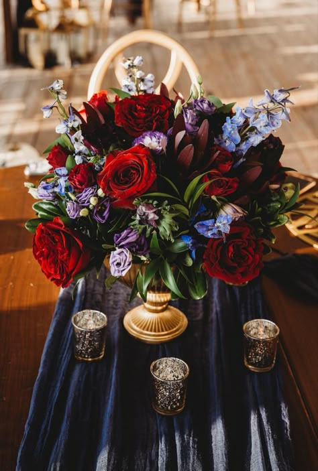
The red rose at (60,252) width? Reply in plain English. Looks like 0.10 metres.
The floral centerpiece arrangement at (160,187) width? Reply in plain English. Looks like 0.41 metres.
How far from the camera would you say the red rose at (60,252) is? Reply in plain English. Its depth is about 1.39 metres.
